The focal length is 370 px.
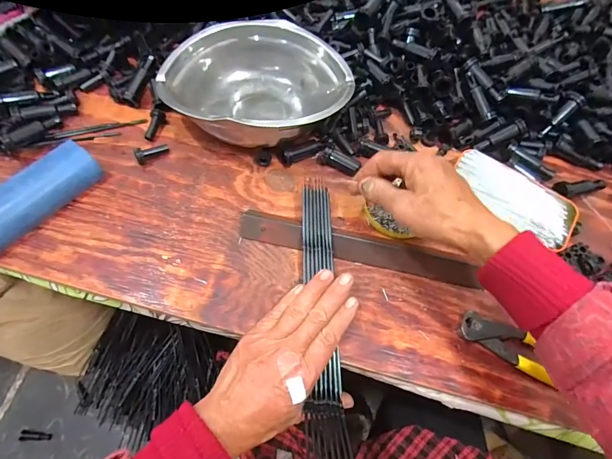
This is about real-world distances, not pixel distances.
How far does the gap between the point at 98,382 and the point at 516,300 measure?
38.70 inches

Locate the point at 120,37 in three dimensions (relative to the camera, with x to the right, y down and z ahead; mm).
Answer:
(-244, -253, 491)

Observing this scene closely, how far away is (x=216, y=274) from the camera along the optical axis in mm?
386

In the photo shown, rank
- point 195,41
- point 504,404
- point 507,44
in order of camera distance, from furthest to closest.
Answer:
1. point 507,44
2. point 195,41
3. point 504,404

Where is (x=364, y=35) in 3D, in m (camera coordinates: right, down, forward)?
(0.079, -0.264, 0.508)

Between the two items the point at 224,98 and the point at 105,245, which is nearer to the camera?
the point at 105,245

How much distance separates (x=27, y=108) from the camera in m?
0.444

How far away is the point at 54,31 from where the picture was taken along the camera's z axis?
0.479 m

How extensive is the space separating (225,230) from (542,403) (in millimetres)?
355

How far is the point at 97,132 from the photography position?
1.476 ft

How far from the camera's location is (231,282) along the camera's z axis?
384 millimetres

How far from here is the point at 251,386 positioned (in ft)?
1.055

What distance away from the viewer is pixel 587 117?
1.573 ft

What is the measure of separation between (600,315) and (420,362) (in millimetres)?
162

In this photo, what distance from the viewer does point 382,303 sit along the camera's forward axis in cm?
38.6

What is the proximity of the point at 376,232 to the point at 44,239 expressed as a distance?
1.160 ft

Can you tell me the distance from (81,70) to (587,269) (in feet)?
2.117

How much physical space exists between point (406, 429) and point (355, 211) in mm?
307

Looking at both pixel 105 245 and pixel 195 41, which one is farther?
pixel 195 41

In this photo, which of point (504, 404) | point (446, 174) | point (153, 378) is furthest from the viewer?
point (153, 378)

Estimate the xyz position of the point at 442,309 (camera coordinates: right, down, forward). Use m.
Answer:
(0.141, 0.084, 0.388)

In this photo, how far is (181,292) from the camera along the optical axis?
378 mm

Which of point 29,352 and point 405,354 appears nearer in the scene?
point 405,354
